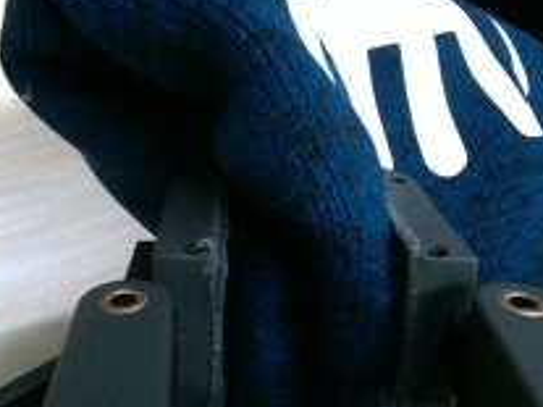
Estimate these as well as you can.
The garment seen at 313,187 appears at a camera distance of 80 millimetres.
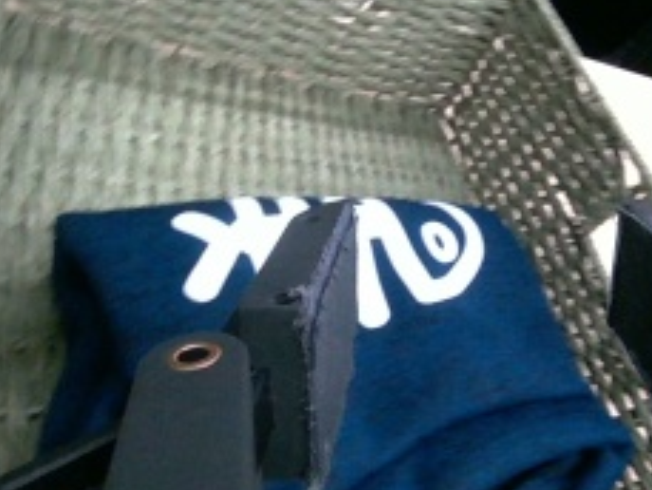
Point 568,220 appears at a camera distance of 306 millimetres.
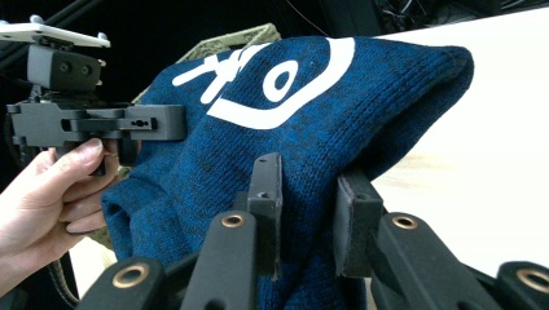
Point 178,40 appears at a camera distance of 1184 millimetres.
